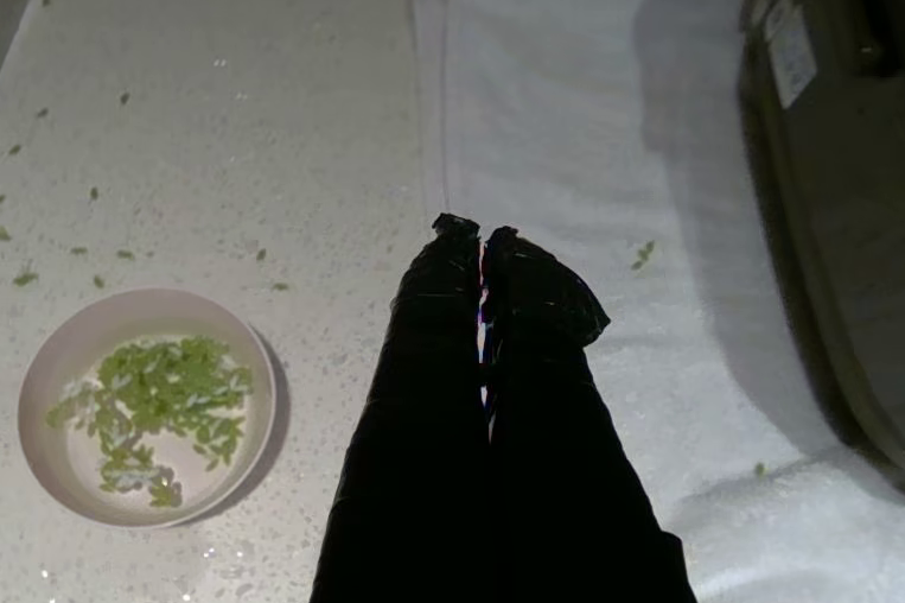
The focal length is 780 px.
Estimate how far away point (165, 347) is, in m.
0.405
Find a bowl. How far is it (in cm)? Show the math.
Position in the image: (138, 313)
Edge pixels: (72, 510), (220, 306)
Size in the image = √((220 − 72)² + (510 − 306)²) = 252 px
Real size ≈ 11.9 cm
Depth = focal length × real size / size in the image = 780 × 11.9 / 252 = 36.8 cm
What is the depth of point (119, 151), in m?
0.476
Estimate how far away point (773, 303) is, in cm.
47.1
